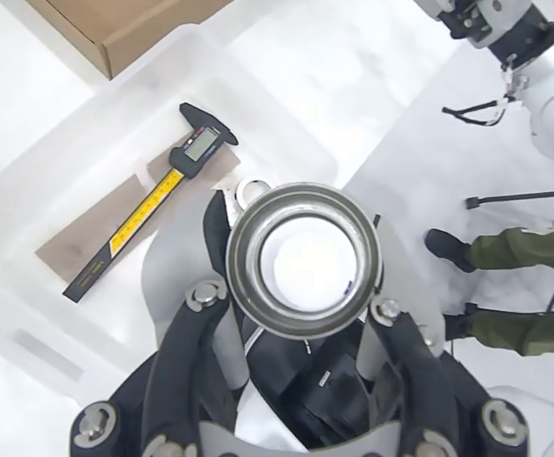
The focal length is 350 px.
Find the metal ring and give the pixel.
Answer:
(307, 263)

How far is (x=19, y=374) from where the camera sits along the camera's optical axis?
32.1cm

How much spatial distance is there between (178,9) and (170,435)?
0.405 meters

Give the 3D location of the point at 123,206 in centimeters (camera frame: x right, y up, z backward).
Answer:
(-15.7, 2.3, -36.7)

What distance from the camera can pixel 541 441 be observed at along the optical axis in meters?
0.326

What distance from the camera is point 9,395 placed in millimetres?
317

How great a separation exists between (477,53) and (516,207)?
80.4cm

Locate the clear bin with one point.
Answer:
[178,42]

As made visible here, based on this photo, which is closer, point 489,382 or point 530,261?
point 530,261

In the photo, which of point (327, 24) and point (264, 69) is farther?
point (327, 24)

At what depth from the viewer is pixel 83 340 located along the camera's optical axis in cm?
34.1

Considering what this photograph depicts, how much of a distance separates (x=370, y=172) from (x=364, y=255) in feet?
4.266

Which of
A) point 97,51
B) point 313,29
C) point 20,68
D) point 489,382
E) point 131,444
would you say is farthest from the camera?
point 489,382

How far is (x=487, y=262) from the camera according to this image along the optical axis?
1.214 metres

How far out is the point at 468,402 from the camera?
0.245 feet

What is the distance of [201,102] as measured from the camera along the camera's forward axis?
0.409 m

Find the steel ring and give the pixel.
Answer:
(245, 266)

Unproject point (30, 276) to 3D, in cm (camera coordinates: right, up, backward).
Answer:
(-22.9, -4.5, -33.5)

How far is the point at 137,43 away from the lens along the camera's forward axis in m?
0.355

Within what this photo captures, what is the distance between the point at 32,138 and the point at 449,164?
4.963 feet
